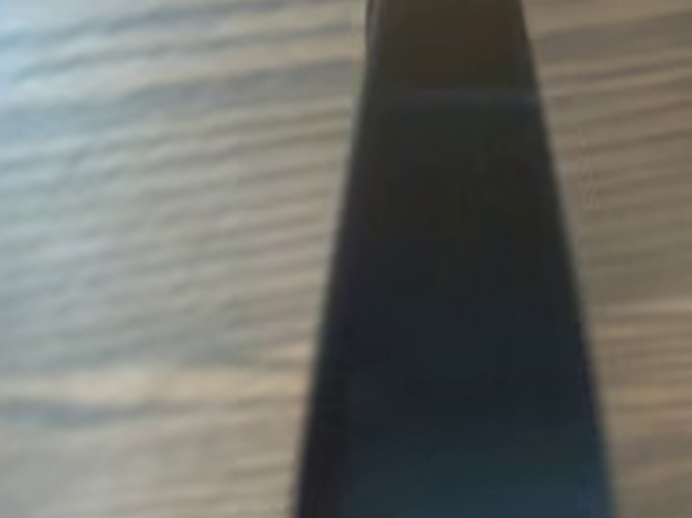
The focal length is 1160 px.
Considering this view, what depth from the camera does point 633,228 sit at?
1.417 ft

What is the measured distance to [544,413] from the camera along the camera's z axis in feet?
0.20

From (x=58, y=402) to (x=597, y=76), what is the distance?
0.22 m

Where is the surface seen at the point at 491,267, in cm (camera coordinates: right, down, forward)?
(0.9, 0.1, 7.3)

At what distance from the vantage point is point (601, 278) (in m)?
0.43

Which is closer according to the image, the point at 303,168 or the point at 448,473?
the point at 448,473

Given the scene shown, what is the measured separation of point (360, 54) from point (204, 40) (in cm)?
5.2

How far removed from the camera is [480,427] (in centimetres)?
6.2

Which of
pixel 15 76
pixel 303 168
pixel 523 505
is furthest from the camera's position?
pixel 303 168

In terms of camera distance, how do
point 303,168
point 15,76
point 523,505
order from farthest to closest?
point 303,168, point 15,76, point 523,505

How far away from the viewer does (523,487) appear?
0.191 ft

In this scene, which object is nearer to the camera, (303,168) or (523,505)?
(523,505)

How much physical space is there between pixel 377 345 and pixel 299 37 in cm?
29.9

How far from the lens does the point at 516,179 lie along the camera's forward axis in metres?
0.08

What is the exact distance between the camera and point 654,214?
1.432 ft

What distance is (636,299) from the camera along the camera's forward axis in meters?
0.44

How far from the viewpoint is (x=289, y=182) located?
1.178 feet

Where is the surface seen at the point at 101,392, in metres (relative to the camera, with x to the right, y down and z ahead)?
(-0.069, 0.038, 0.337)

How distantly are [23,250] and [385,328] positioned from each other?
10.61 inches

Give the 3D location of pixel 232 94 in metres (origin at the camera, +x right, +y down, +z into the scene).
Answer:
(-0.032, -0.049, 0.347)

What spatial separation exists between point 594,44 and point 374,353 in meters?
0.37

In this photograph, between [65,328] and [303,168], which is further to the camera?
[303,168]
